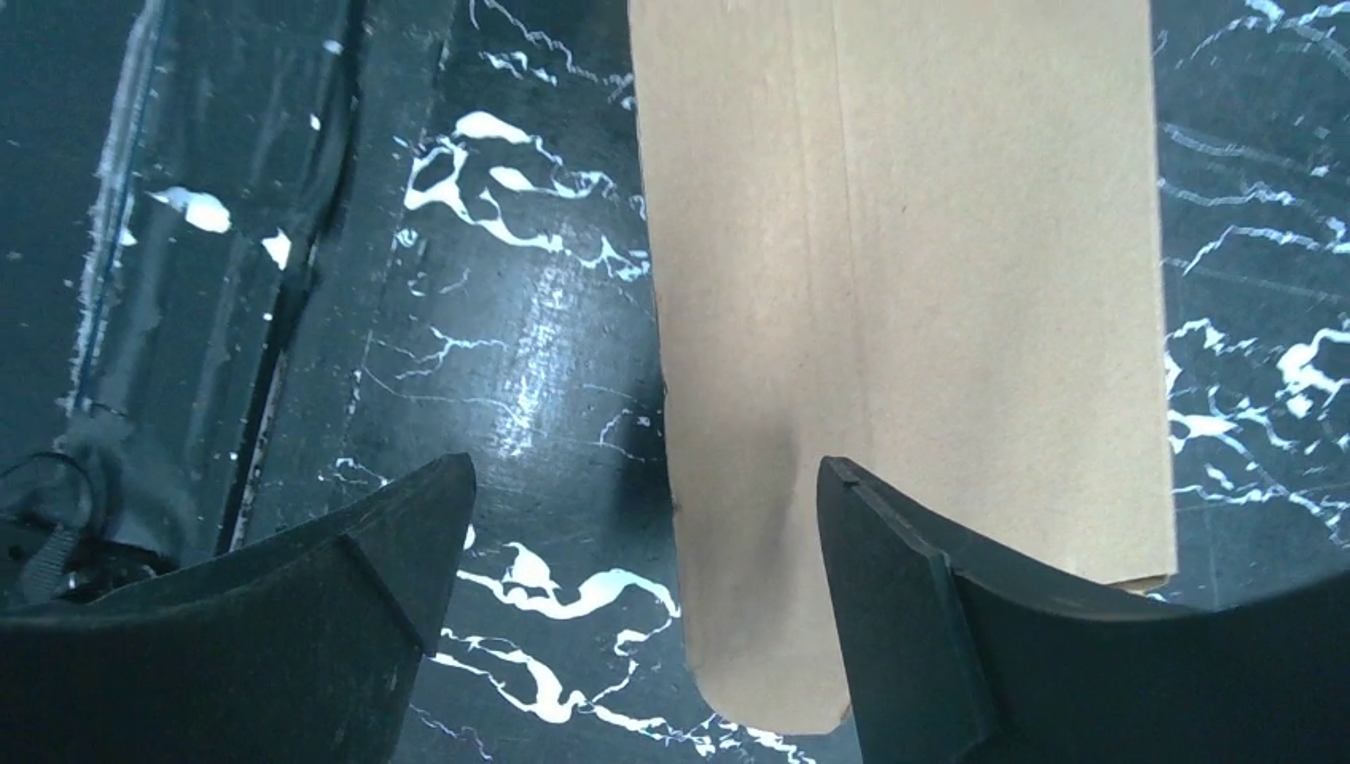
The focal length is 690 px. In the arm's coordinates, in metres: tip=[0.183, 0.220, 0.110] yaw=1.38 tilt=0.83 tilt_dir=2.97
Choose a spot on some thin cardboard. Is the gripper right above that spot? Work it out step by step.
Thin cardboard: at (897, 147)
Spot straight below the gripper: (656, 425)
Offset right in the image ≈ 0.063 m
Offset up in the image ≈ 0.076 m
Image right, in the arm's axes = (cos(yaw), sin(yaw)) = (cos(1.38), sin(1.38)) = (0.190, 0.982)
Image up, in the arm's axes = (-sin(yaw), cos(yaw)) = (-0.982, 0.190)
Move = offset right * image right + offset up * image up = 0.063 * (0.190, 0.982) + 0.076 * (-0.982, 0.190) = (-0.063, 0.076) m
Target = tip + move = (0.183, 0.220) + (-0.063, 0.076) = (0.120, 0.296) m
Distance to move = sqrt((-0.063)^2 + 0.076^2) = 0.099 m
Lined up (within 0.02 m)? 0.099 >= 0.02, so no
